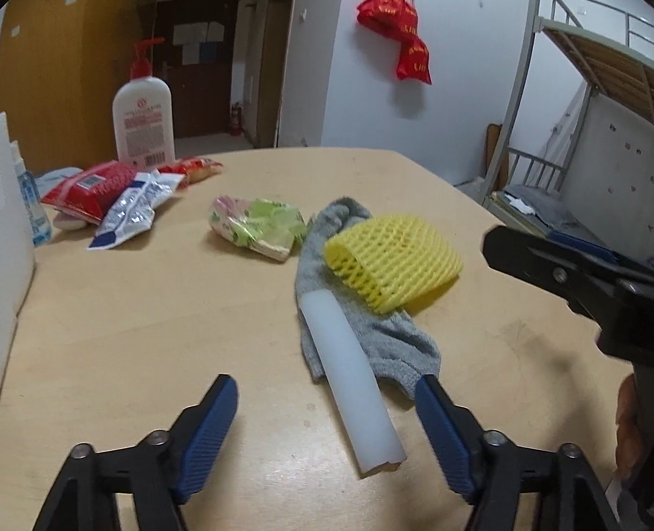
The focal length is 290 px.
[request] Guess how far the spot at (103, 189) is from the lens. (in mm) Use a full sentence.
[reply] The spot at (103, 189) sits 233 mm from the camera.
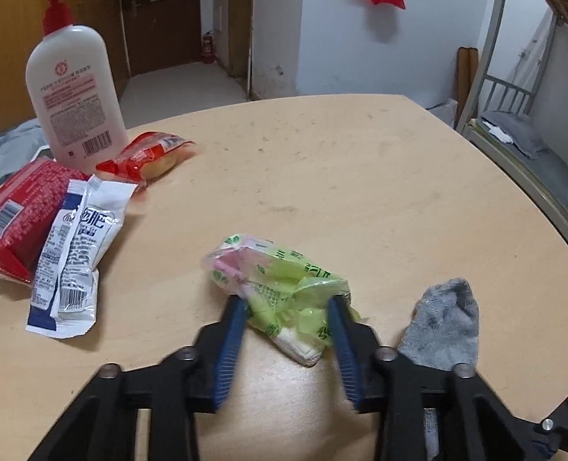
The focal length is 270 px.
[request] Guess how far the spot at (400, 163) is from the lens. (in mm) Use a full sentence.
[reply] The spot at (400, 163) sits 240 mm from the camera.
